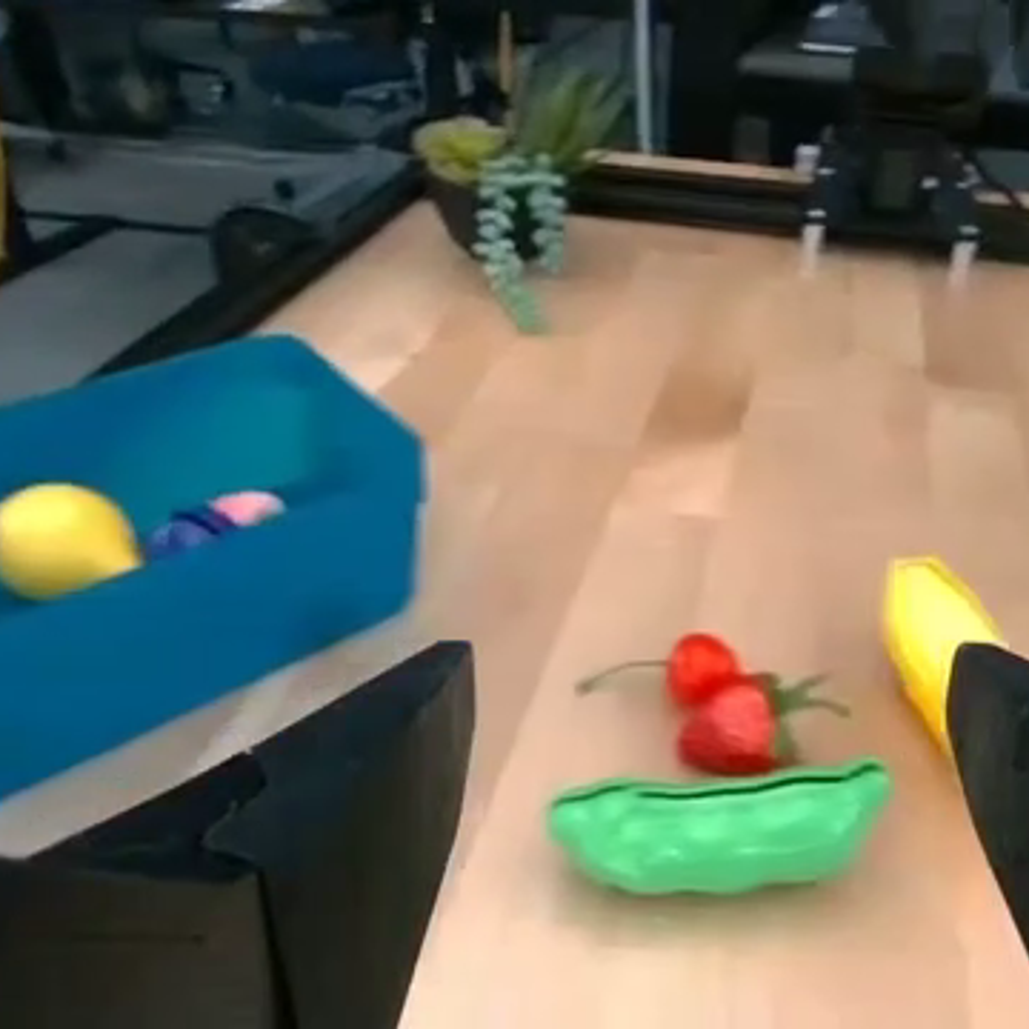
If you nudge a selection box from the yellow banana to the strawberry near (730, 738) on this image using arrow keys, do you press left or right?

left

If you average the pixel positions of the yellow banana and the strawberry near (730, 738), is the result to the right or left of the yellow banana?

left

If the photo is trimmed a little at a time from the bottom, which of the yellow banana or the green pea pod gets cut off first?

the green pea pod

